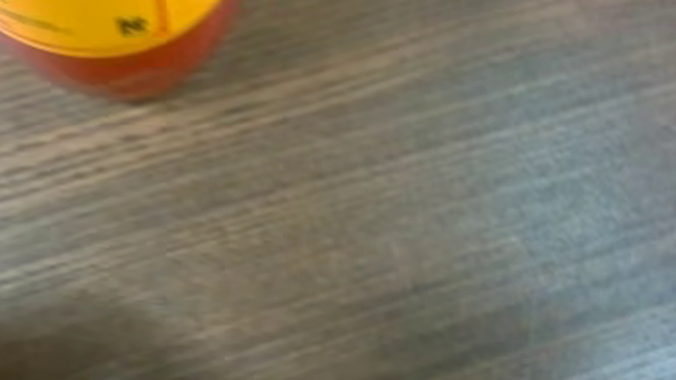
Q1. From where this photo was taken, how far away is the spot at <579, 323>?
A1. Depth: 18.2 centimetres.

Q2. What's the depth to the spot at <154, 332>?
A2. 15.3 centimetres.

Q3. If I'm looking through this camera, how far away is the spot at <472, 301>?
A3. 17.5 centimetres, roughly.

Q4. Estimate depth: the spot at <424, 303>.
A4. About 17.2 centimetres.

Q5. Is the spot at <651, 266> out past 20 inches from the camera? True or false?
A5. False

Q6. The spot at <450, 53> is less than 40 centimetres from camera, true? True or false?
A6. True

